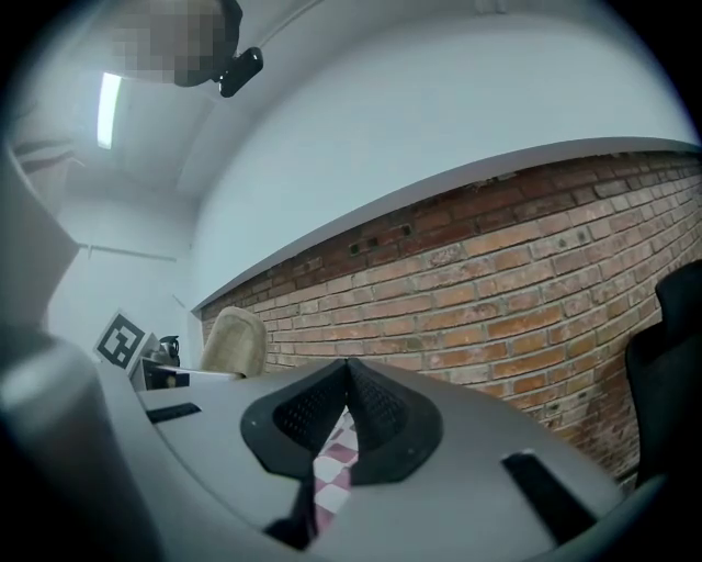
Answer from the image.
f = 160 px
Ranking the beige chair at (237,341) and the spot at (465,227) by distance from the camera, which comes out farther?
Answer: The spot at (465,227).
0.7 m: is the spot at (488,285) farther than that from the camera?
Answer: No.
